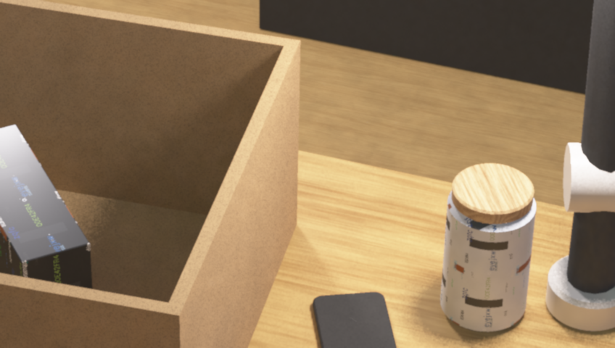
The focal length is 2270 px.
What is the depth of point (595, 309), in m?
2.107
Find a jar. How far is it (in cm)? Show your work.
Position in the image: (487, 247)
Endpoints: (479, 330), (495, 164)
Apparent size = √((495 − 479)² + (330 − 164)²) = 167 px
Actual size ≈ 15.8 cm
Distance = focal length × actual size ÷ apparent size = 2270 × 15.8 ÷ 167 = 214.8 cm
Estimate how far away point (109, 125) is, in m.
2.211
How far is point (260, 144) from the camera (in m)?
2.008
